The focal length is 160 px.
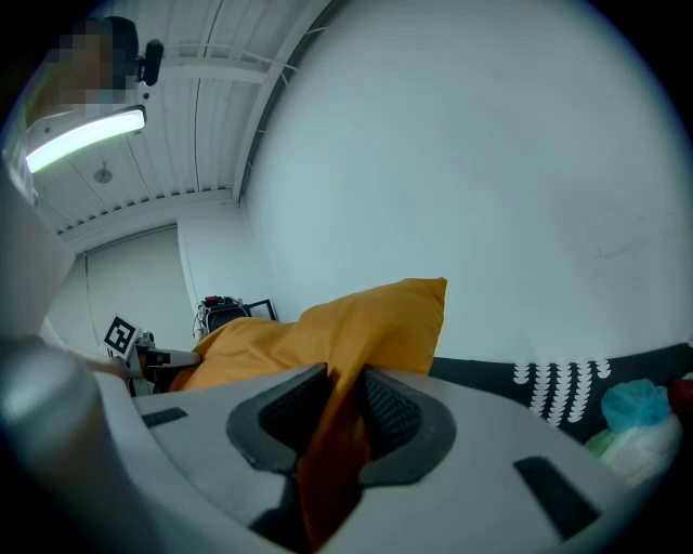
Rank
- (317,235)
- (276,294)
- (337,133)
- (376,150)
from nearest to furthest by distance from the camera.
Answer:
(376,150) → (337,133) → (317,235) → (276,294)

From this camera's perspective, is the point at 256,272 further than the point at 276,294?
Yes

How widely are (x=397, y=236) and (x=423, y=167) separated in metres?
0.242

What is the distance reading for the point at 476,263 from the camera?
1.259 ft

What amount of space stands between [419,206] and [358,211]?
256 millimetres

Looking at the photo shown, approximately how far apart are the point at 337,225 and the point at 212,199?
7.176 ft

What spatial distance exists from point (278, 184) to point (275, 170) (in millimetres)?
146

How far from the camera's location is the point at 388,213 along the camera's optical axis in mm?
553

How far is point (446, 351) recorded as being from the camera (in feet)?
1.622

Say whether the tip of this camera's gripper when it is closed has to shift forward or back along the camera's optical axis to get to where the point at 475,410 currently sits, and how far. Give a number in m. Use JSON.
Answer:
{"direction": "back", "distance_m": 0.064}

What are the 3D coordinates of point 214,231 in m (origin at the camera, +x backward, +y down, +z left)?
(-1.744, -0.641, 1.723)

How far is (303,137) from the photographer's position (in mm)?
769

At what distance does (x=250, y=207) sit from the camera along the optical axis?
171.4cm

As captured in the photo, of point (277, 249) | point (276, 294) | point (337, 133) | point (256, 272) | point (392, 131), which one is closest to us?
point (392, 131)

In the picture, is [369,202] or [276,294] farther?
[276,294]

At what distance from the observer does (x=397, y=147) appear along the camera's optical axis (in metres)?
0.452

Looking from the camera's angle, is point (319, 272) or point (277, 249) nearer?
point (319, 272)

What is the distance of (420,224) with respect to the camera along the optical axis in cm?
48.0

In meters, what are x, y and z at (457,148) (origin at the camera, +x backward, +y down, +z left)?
(-0.332, -0.367, -0.306)

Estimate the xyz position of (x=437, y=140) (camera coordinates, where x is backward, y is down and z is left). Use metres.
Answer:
(-0.359, -0.415, -0.267)

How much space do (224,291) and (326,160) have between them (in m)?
1.919

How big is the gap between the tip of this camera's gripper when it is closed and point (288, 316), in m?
1.586

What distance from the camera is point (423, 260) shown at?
0.502m

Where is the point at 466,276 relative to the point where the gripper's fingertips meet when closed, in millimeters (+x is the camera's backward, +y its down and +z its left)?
(-307, -64, -350)

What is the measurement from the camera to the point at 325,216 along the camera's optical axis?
0.803m

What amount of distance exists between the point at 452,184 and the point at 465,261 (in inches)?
8.75

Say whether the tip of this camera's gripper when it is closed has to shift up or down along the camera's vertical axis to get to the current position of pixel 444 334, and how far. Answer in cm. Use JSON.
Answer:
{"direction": "down", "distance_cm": 13.3}
